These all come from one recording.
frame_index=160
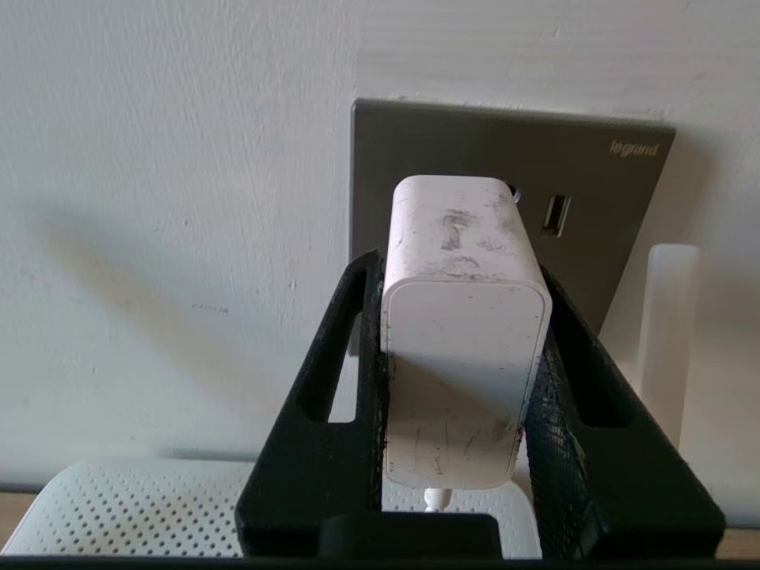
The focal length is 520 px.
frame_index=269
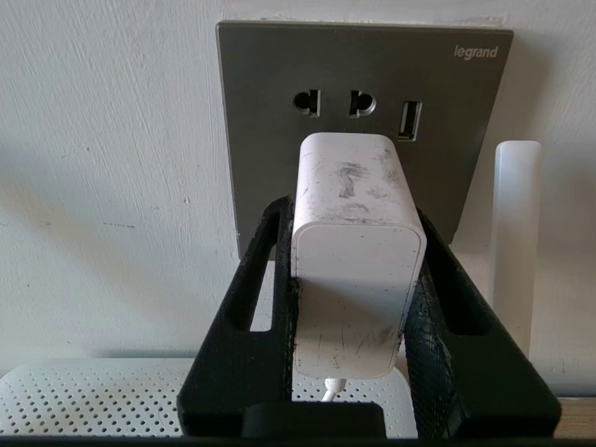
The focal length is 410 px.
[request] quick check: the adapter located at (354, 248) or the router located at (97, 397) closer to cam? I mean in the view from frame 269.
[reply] The adapter
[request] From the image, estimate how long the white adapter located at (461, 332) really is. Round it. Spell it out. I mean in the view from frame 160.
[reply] Seven centimetres
